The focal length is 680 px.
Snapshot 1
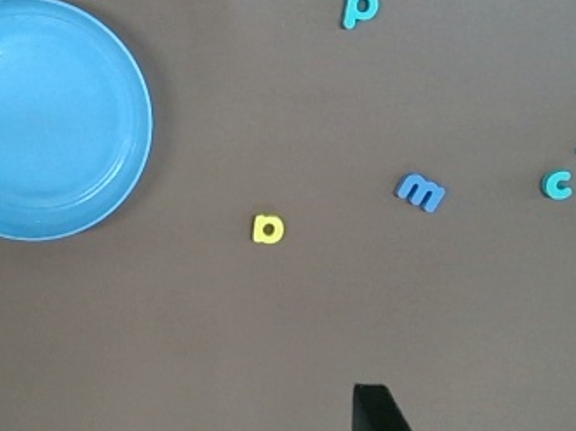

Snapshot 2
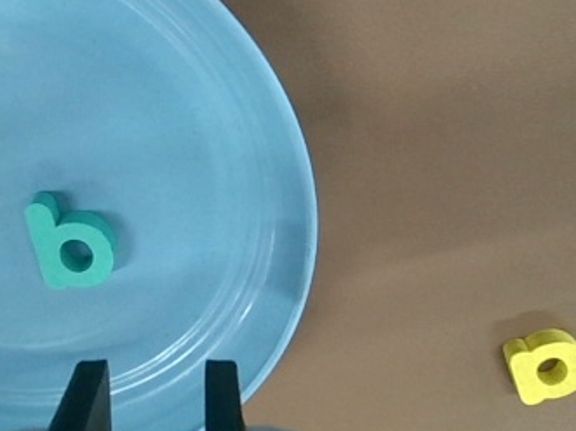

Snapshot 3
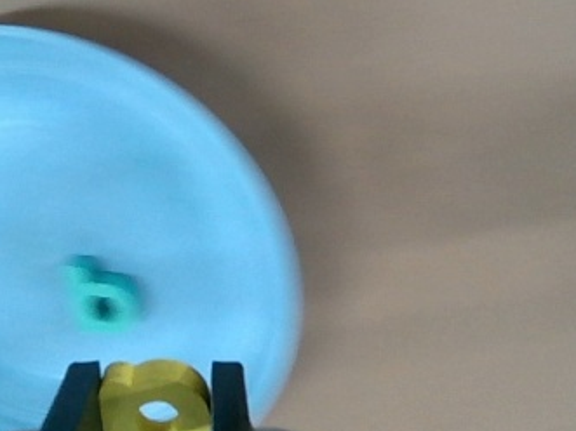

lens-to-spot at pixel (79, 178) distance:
24 cm
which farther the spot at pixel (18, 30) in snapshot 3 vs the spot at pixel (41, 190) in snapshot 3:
The spot at pixel (41, 190) in snapshot 3
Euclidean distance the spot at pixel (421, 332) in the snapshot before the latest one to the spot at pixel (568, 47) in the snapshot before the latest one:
10 cm
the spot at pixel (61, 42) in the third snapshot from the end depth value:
51 cm
